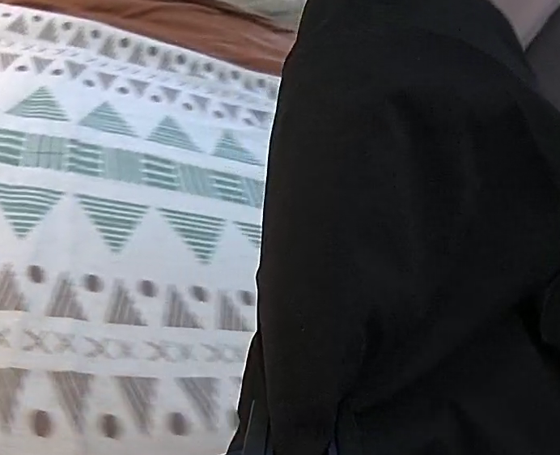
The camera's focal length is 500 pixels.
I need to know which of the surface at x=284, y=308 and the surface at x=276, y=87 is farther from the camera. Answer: The surface at x=276, y=87.
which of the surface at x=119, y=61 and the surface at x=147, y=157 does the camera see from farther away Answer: The surface at x=119, y=61.
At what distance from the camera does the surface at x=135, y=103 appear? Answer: ~0.60 m.
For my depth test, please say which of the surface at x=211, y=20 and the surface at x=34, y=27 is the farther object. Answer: The surface at x=211, y=20.
